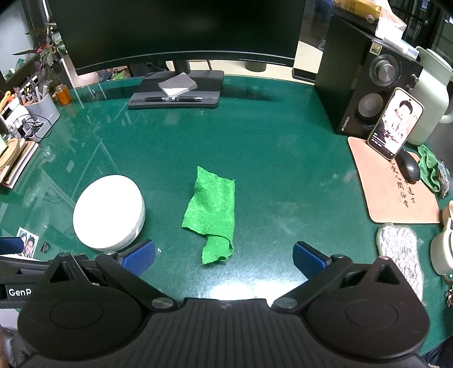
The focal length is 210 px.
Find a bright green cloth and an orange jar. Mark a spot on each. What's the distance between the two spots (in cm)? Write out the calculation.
Bright green cloth: pixel (209, 212), depth ≈ 29.4 cm
Orange jar: pixel (62, 92), depth ≈ 46.2 cm
Offset in the image plane ≈ 60.0 cm
Depth offset = 46.2 − 29.4 = 16.8 cm
Straight-line distance = √(offset in the image plane² + depth offset²) = √(60.0² + 16.8²) = 62.3 cm
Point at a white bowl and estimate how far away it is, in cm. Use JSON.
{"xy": [109, 211], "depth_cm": 24.5}
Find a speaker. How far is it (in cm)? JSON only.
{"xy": [359, 74], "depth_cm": 27.5}
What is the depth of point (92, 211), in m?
0.244
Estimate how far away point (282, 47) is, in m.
0.324
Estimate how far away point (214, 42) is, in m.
0.334
